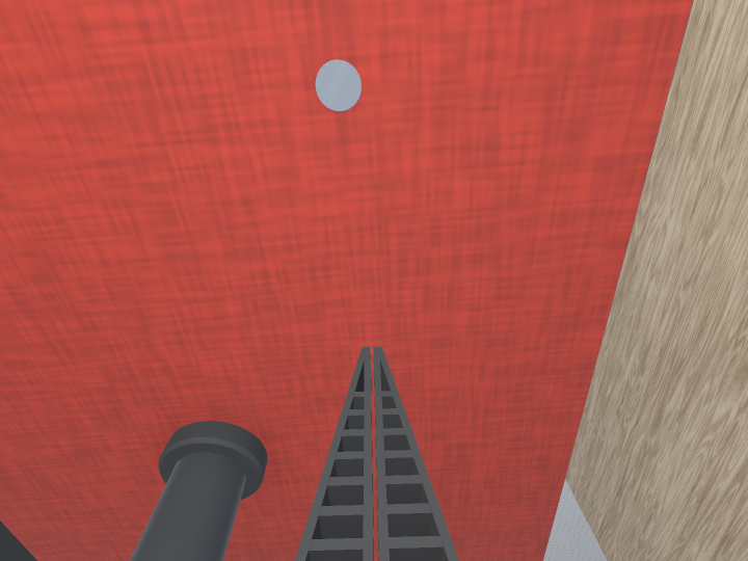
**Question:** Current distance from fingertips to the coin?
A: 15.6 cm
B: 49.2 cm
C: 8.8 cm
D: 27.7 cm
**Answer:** A

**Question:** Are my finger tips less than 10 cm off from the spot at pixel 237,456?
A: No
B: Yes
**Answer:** A

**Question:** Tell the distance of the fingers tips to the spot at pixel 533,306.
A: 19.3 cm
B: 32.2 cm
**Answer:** A

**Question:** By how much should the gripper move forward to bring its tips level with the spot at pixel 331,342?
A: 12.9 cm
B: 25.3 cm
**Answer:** A

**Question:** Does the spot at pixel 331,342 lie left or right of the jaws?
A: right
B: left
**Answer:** B

